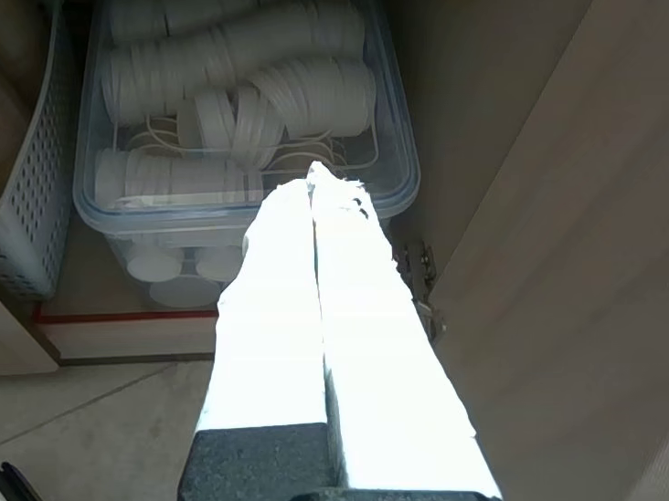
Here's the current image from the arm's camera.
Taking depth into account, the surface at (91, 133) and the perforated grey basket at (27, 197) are 10.1 centimetres apart.
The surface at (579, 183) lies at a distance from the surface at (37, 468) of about 63.6 centimetres.
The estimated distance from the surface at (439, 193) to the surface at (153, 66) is 31.5 centimetres.
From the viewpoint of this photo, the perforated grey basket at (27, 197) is 54.9 centimetres away.
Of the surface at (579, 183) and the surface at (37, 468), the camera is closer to the surface at (579, 183).
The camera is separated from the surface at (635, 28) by 27.6 centimetres.
